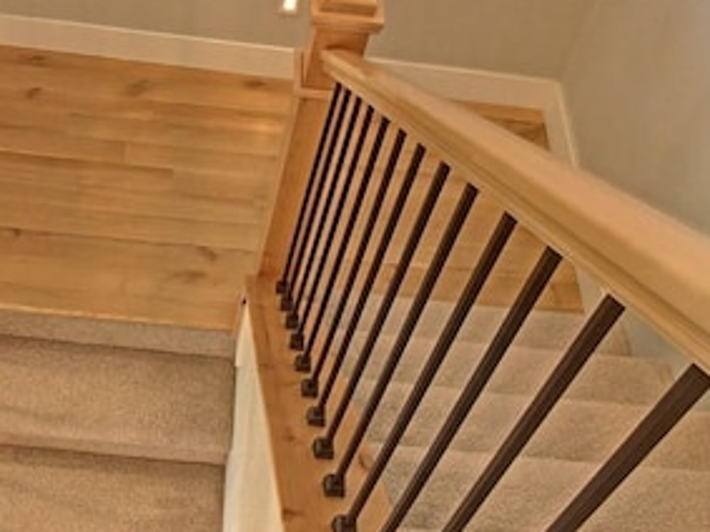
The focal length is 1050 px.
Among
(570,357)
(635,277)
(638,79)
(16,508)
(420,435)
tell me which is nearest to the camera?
(635,277)

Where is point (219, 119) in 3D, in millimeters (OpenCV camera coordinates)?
(-498, -539, 3782)

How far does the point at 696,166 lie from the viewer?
3.01 metres

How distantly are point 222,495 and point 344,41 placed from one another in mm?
1551

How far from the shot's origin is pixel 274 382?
2269mm

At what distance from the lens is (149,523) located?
9.81 feet

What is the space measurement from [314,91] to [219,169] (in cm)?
147

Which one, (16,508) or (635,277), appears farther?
(16,508)

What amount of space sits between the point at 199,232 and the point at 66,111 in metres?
0.71

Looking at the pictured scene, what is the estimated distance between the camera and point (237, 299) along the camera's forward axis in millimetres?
3221

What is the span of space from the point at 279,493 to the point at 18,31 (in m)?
2.52

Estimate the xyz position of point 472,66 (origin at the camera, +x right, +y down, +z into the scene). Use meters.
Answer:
(0.44, -0.76, 3.99)

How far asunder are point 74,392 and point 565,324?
1467 millimetres

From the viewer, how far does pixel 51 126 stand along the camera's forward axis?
3567 millimetres

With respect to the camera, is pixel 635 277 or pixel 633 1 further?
pixel 633 1

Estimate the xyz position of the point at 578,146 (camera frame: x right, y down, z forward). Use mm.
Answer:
(802, -438, 3869)

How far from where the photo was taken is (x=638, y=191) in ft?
11.0

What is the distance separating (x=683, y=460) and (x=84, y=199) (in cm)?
197

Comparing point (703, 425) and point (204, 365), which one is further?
point (204, 365)

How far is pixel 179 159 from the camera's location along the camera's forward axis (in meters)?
3.61

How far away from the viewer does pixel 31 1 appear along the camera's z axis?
12.1 ft

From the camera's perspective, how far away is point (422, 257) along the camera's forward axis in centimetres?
357

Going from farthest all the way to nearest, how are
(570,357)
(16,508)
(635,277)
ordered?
1. (16,508)
2. (570,357)
3. (635,277)
